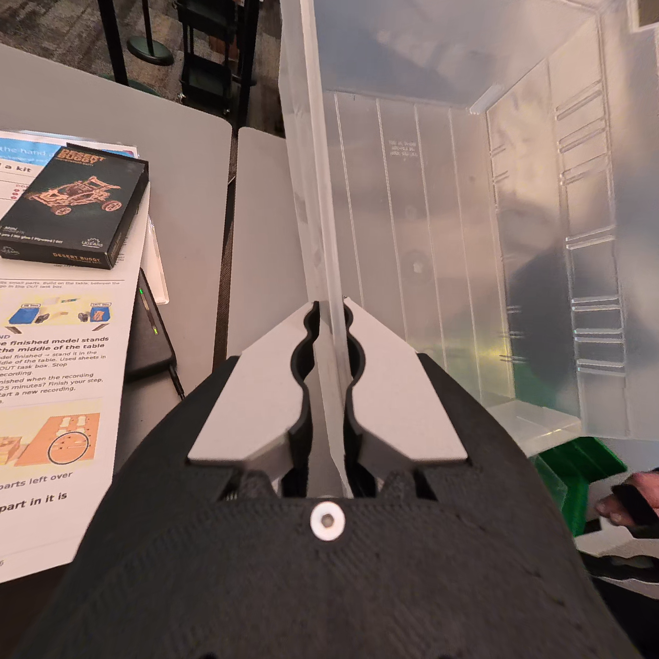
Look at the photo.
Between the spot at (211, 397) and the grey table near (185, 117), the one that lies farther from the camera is the grey table near (185, 117).
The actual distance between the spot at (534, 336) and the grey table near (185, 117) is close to 64.2 centimetres.
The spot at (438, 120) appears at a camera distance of 21.4 centimetres.
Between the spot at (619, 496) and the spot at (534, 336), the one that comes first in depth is the spot at (534, 336).
